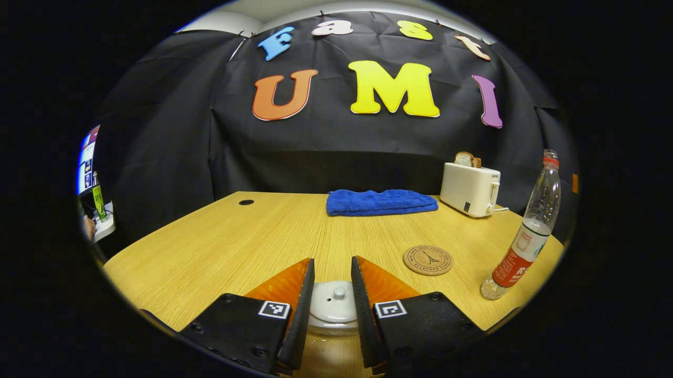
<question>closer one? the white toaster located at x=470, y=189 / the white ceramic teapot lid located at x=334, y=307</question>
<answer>the white ceramic teapot lid</answer>
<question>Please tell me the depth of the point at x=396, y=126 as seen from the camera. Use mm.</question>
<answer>approx. 521 mm</answer>
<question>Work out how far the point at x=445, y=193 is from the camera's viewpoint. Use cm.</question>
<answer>approx. 47.0 cm</answer>
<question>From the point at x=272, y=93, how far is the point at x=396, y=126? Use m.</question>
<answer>approx. 0.530 m</answer>
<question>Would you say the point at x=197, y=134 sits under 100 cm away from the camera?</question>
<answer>yep</answer>
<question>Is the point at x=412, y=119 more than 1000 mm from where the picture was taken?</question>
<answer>nope</answer>
